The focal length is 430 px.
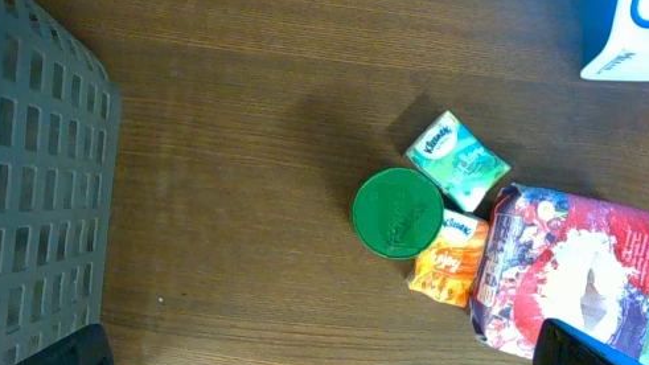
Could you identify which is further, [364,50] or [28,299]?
[364,50]

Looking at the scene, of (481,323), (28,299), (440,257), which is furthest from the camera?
(440,257)

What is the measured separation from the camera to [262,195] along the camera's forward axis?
39.6cm

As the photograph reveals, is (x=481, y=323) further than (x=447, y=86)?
No

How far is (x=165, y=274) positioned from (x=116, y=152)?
0.123 metres

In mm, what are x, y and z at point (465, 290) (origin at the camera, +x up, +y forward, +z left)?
(-91, 357, -119)

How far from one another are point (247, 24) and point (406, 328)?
0.316m

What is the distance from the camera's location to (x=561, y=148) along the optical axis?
1.269ft

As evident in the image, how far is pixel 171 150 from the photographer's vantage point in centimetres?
40.2

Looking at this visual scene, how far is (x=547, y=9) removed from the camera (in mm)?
394

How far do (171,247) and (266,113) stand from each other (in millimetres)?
153

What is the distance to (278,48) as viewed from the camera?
15.84 inches

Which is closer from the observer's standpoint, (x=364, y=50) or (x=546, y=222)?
(x=546, y=222)

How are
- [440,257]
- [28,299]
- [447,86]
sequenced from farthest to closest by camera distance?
1. [447,86]
2. [440,257]
3. [28,299]

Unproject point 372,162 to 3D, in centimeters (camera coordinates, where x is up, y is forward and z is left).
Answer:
(1.9, 39.3, -4.3)

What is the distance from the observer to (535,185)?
386 millimetres

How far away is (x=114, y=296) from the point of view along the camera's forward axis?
397 mm

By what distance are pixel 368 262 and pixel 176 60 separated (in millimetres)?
259

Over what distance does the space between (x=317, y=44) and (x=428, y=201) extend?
0.616ft

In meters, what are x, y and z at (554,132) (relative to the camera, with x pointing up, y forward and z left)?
(0.045, 0.388, -0.209)

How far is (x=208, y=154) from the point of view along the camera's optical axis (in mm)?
400

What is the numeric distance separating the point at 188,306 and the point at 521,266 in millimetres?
289

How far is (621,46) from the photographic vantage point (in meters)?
0.334
